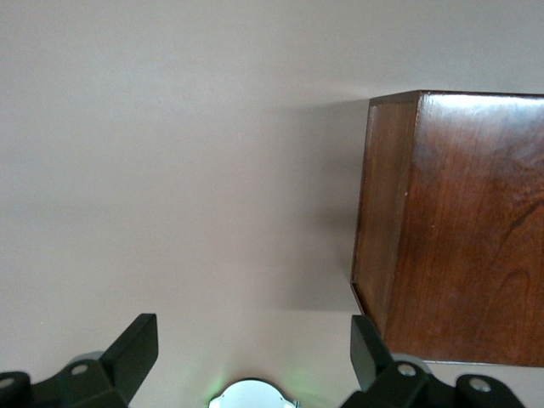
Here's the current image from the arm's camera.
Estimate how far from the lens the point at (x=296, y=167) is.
58.6 cm
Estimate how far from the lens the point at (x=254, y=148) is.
58.0 cm
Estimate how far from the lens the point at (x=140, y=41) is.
53.8 cm
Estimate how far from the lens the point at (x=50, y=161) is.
59.5 cm
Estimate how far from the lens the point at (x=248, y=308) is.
66.6 cm
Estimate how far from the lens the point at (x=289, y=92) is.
55.3 cm
